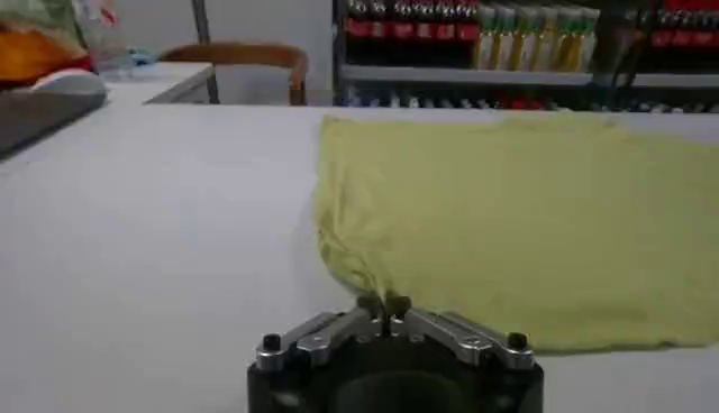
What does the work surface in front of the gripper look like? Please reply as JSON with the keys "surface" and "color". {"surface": "flat tabletop", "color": "white"}
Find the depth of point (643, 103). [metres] 1.473
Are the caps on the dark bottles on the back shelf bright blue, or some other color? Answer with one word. Red
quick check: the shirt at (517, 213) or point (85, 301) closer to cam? point (85, 301)
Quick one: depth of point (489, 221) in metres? 0.328
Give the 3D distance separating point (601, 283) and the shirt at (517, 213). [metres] 0.097
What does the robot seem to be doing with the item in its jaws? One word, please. Folding
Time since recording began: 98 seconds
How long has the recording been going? 98 seconds
